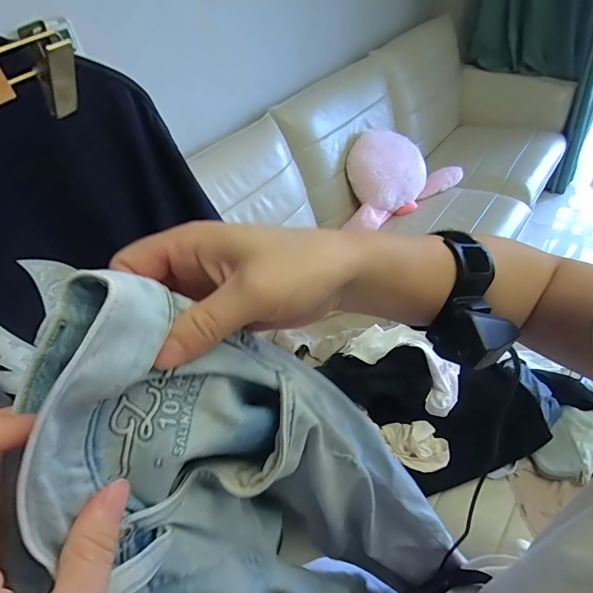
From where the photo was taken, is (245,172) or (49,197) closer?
(49,197)

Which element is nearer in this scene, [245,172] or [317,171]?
[245,172]

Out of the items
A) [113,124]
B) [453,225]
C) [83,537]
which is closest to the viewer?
[83,537]

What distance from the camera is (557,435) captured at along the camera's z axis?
945mm

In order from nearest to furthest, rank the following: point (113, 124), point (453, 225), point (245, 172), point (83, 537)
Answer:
point (83, 537), point (113, 124), point (245, 172), point (453, 225)

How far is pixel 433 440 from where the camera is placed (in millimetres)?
996

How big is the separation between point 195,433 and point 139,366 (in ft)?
0.174

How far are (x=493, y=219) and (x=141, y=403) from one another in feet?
6.238

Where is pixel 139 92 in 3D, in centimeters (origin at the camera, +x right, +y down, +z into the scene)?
(-14.7, -19.1, 41.9)

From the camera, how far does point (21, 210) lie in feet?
1.373

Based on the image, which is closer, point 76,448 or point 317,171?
point 76,448

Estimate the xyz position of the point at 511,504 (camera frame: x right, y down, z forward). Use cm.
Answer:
(50.4, 48.9, 90.3)

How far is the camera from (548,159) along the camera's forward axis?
1887 mm

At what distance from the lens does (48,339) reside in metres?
0.154

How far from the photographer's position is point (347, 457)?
30.4cm

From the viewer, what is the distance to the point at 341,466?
30.6 cm

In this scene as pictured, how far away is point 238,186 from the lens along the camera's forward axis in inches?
55.09

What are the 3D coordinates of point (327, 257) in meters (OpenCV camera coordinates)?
(0.015, -0.018, 0.203)

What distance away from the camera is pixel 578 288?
0.296 meters

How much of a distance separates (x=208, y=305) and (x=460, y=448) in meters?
0.982

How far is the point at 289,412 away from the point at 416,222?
1.740 meters

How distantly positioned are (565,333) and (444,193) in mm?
1707

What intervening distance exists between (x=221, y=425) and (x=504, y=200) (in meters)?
1.834
